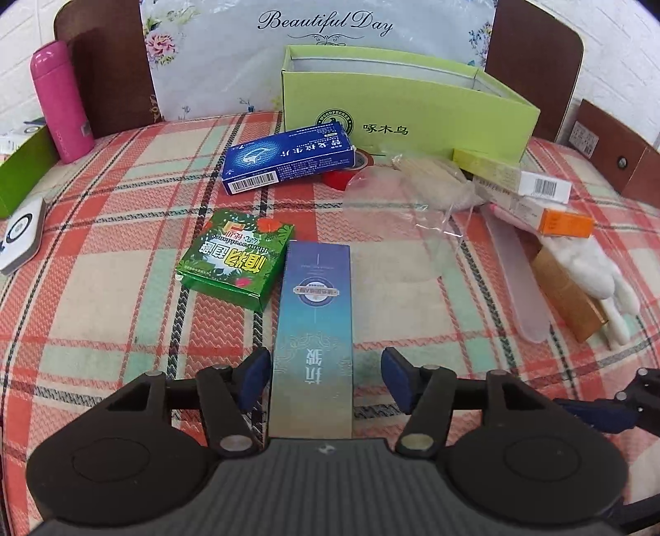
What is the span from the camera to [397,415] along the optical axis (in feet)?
0.479

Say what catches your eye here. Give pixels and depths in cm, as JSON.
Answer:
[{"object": "tall blue-teal cardboard box", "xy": [314, 338], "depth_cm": 14.5}]

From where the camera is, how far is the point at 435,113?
0.833 ft

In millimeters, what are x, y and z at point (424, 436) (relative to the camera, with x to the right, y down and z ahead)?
(23, 36, 62)

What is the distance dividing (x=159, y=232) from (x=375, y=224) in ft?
0.567

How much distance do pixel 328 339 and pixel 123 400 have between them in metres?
0.095

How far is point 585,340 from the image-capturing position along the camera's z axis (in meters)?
0.175

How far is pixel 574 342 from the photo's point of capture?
0.174m

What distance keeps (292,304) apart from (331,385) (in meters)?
0.047

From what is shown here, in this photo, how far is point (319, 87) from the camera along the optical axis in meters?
0.231

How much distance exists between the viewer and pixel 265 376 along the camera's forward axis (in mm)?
129

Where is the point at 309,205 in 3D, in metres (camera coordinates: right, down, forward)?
(-0.013, -0.060, 0.242)

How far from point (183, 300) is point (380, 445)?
0.163 m

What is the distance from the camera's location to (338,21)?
0.948ft

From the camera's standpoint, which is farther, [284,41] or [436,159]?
[284,41]

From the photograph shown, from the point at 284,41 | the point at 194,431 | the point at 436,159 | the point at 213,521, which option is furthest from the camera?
the point at 284,41

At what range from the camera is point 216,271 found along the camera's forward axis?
0.578 ft

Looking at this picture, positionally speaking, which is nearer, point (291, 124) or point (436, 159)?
point (291, 124)
